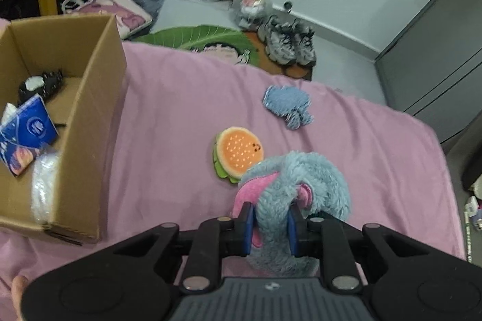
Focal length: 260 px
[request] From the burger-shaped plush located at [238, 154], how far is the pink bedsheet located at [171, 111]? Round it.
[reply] 0.10 m
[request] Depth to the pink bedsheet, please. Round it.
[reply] 0.27 m
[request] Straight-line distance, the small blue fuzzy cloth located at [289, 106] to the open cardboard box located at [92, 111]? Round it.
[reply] 0.22 m
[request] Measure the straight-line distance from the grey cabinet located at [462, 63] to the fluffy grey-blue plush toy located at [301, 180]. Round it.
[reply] 1.13 m
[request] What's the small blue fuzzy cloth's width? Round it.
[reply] 0.07 m
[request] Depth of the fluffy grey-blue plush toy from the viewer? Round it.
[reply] 0.14 m
